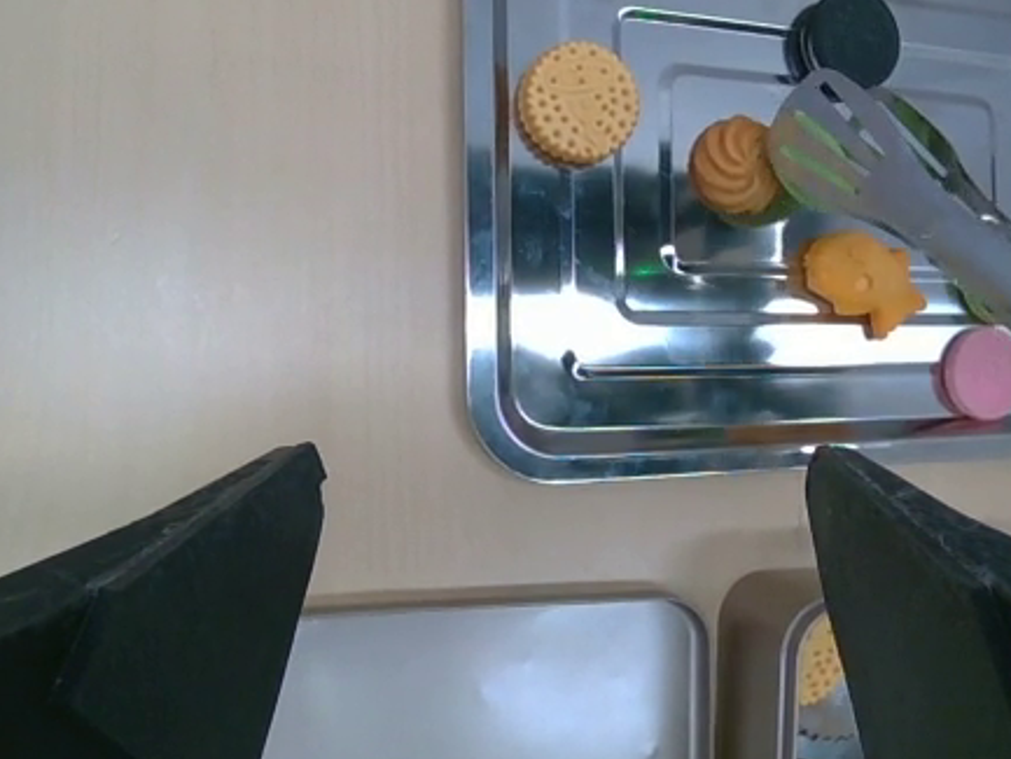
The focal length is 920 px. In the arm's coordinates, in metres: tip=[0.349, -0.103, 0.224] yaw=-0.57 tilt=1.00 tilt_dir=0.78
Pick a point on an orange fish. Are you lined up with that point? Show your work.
Orange fish: at (862, 281)
Spot straight below the gripper: (402, 447)
Gap right in the image ≈ 0.196 m
Gap up in the image ≈ 0.071 m
Image right, in the arm's axes = (cos(yaw), sin(yaw)) = (cos(-0.57), sin(-0.57)) = (0.842, -0.540)
Image up, in the arm's axes = (-sin(yaw), cos(yaw)) = (0.540, 0.842)
Move = gap right · image right + gap up · image up = 0.196 · (0.842, -0.540) + 0.071 · (0.540, 0.842) = (0.203, -0.046) m
Target = tip + move = (0.349, -0.103) + (0.203, -0.046) = (0.552, -0.149) m
Length of the move = √(0.203² + (-0.046)²) = 0.208 m
Lined up (within 0.02 m)? 0.208 ≥ 0.02, so no
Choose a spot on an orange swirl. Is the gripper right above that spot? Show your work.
Orange swirl: at (734, 162)
Spot straight below the gripper: (402, 447)
Gap right in the image ≈ 0.134 m
Gap up in the image ≈ 0.118 m
Image right, in the arm's axes = (cos(yaw), sin(yaw)) = (cos(-0.57), sin(-0.57)) = (0.842, -0.540)
Image up, in the arm's axes = (-sin(yaw), cos(yaw)) = (0.540, 0.842)
Move = gap right · image right + gap up · image up = 0.134 · (0.842, -0.540) + 0.118 · (0.540, 0.842) = (0.177, 0.027) m
Target = tip + move = (0.349, -0.103) + (0.177, 0.027) = (0.526, -0.076) m
Length of the move = √(0.177² + 0.027²) = 0.179 m
Lined up (within 0.02 m)? 0.179 ≥ 0.02, so no
